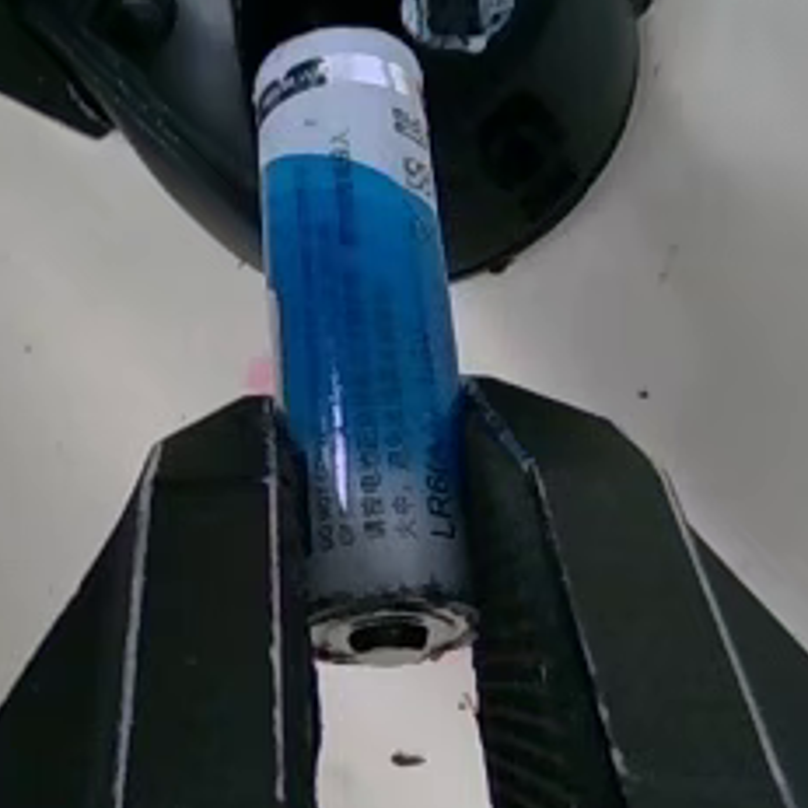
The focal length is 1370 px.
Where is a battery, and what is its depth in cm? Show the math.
Pixel: (348, 180)
Edge pixels: (279, 355), (453, 335)
Apparent size = √((453 − 279)² + (355 − 335)²) = 175 px
Real size ≈ 1.3 cm
Depth = focal length × real size / apparent size = 1370 × 1.3 / 175 = 10.2 cm
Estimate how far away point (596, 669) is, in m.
0.065
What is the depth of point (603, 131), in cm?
15.5
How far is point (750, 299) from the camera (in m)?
0.155
